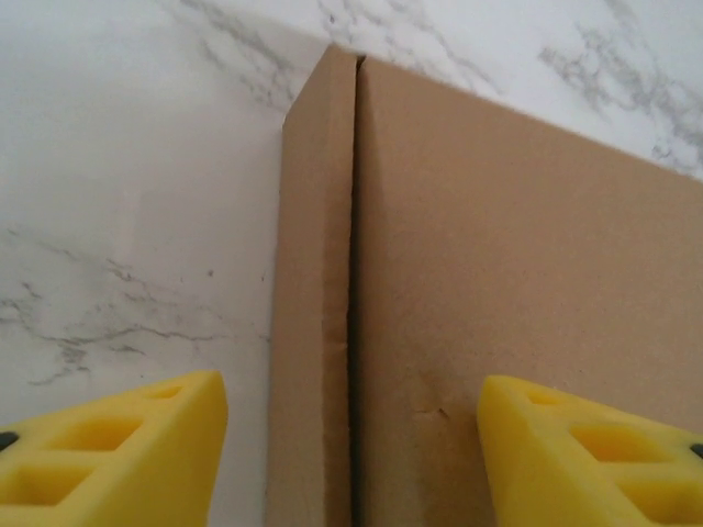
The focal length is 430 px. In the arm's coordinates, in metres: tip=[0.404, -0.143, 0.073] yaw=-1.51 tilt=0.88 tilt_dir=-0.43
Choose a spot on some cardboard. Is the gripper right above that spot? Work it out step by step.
Cardboard: at (309, 491)
Going straight down, the gripper lands at: (327, 391)
Offset right in the image ≈ -0.001 m
Offset up in the image ≈ -0.025 m
Image right, in the arm's axes = (cos(yaw), sin(yaw)) = (cos(-1.51), sin(-1.51)) = (0.061, -0.998)
Image up, in the arm's axes = (-sin(yaw), cos(yaw)) = (0.998, 0.061)
Move = offset right × image right + offset up × image up = -0.001 × (0.061, -0.998) + (-0.025) × (0.998, 0.061) = (-0.025, -0.001) m
Goal = tip + move = (0.404, -0.143) + (-0.025, -0.001) = (0.379, -0.144) m
Length of the move = √((-0.025)² + (-0.001)²) = 0.025 m
Lined up (within 0.02 m)? 0.025 ≥ 0.02, so no
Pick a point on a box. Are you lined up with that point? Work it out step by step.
Box: at (521, 249)
Going straight down, the gripper lands at: (327, 391)
Offset right in the image ≈ 0.055 m
Offset up in the image ≈ 0.041 m
Image right, in the arm's axes = (cos(yaw), sin(yaw)) = (cos(-1.51), sin(-1.51)) = (0.061, -0.998)
Image up, in the arm's axes = (-sin(yaw), cos(yaw)) = (0.998, 0.061)
Move = offset right × image right + offset up × image up = 0.055 × (0.061, -0.998) + 0.041 × (0.998, 0.061) = (0.044, -0.052) m
Goal = tip + move = (0.404, -0.143) + (0.044, -0.052) = (0.448, -0.195) m
Length of the move = √(0.044² + (-0.052)²) = 0.068 m
Lined up (within 0.02 m)? 0.068 ≥ 0.02, so no
